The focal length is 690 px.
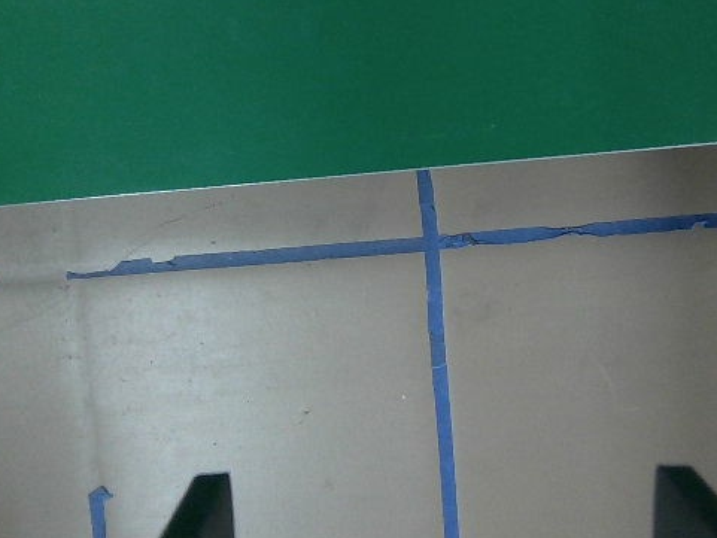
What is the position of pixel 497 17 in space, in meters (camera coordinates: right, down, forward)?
(0.078, -0.142, 0.379)

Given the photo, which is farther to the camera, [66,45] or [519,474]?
[519,474]

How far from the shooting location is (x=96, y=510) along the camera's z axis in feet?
1.695

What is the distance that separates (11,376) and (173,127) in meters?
0.238

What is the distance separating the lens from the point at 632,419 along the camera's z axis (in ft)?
1.569

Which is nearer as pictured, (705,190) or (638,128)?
(638,128)

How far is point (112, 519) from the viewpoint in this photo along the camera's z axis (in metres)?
0.517

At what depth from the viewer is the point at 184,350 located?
0.497 metres

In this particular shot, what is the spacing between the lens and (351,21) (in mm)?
387

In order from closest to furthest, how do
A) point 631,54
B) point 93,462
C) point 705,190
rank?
1. point 631,54
2. point 705,190
3. point 93,462

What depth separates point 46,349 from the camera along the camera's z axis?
505 millimetres

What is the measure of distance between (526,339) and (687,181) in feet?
0.503

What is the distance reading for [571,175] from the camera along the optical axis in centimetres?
46.1

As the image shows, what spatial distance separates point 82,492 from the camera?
1.692 ft

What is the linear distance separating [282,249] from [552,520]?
27.0 cm

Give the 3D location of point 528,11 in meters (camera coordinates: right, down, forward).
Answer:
(0.096, -0.145, 0.378)

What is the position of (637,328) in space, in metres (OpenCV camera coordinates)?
(0.193, 0.041, 0.471)

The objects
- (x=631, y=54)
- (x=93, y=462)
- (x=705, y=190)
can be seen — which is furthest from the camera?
(x=93, y=462)

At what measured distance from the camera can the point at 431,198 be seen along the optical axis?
1.544ft

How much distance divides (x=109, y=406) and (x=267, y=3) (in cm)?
30.2

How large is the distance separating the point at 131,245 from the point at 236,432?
15.2cm

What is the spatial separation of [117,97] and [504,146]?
0.226 metres
